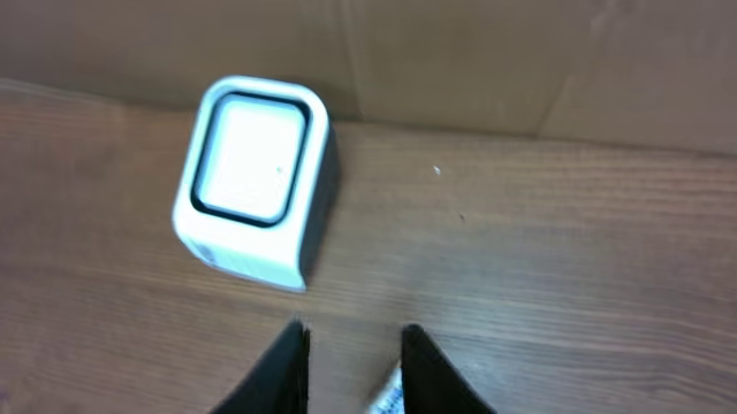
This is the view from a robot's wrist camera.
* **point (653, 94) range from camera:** 24.8 centimeters.
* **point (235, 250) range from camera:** 24.0 centimeters.
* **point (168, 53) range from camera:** 31.1 centimeters.
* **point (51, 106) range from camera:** 37.9 centimeters.
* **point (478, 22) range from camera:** 22.5 centimeters.
